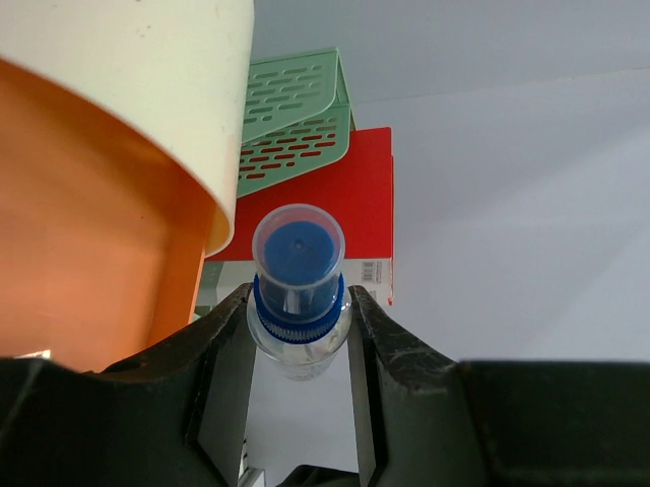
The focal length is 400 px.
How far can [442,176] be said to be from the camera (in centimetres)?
73.9

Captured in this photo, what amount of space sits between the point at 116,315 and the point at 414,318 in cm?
61.8

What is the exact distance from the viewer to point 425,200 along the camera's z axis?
2.455 feet

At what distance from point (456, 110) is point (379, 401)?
0.754 metres

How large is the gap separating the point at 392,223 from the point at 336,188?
0.259 feet

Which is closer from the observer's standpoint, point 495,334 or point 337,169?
point 337,169

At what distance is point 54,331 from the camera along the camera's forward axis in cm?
19.2

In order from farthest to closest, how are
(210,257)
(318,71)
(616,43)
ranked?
(616,43), (210,257), (318,71)

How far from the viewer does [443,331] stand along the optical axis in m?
0.747

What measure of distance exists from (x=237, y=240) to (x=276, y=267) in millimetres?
370

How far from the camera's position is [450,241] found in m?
0.739

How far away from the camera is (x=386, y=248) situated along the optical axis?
0.418 metres

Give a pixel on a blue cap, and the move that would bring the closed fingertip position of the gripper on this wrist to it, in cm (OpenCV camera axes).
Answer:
(298, 269), offset (0.1, -1.1, -4.9)

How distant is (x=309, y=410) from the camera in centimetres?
81.6

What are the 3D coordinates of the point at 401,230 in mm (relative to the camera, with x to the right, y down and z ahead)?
(161, -31, 761)

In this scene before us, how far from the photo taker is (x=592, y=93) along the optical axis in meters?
0.672

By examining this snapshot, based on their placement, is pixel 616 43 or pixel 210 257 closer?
pixel 210 257

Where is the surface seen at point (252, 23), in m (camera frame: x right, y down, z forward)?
(-0.044, -0.151, 0.266)
